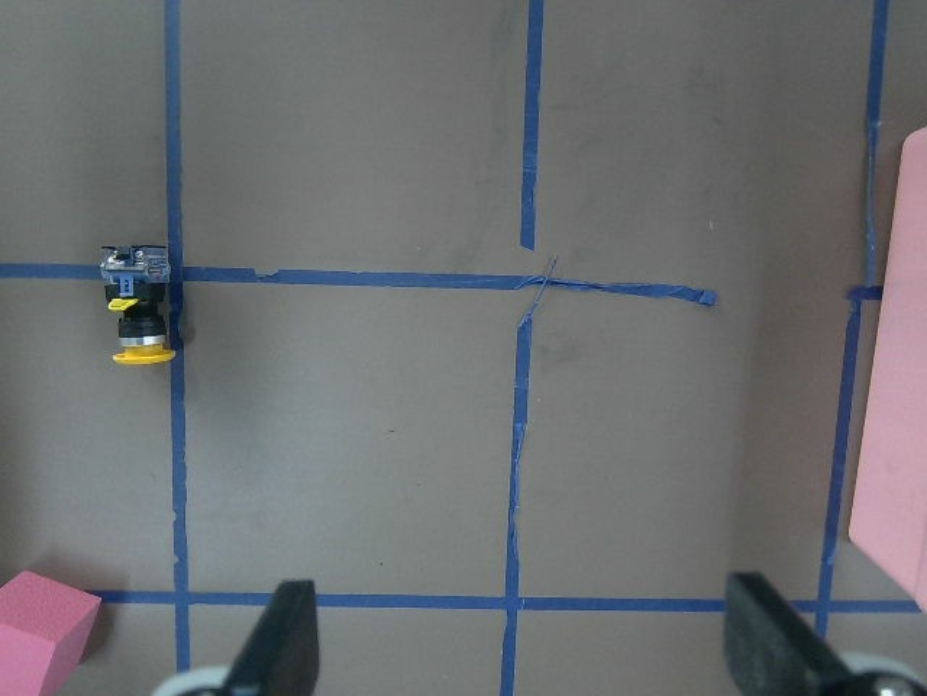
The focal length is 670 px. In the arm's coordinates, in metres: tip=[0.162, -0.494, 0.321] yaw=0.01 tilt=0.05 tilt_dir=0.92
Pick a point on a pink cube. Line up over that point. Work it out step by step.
Pink cube: pixel (47, 616)
Spot straight below the gripper: (472, 404)
Gap right in the image ≈ -0.291 m
Gap up in the image ≈ -0.133 m
Image right, in the arm's axes = (cos(yaw), sin(yaw)) = (cos(0.01), sin(0.01)) = (1.000, 0.010)
Image up, in the arm's axes = (-sin(yaw), cos(yaw)) = (-0.010, 1.000)
Move = gap right × image right + gap up × image up = -0.291 × (1.000, 0.010) + (-0.133) × (-0.010, 1.000) = (-0.290, -0.136) m
Target = tip + move = (0.162, -0.494) + (-0.290, -0.136) = (-0.128, -0.630) m
Distance to move = √((-0.290)² + (-0.136)²) = 0.320 m
Already lined up (within 0.02 m)? 0.320 ≥ 0.02, so no
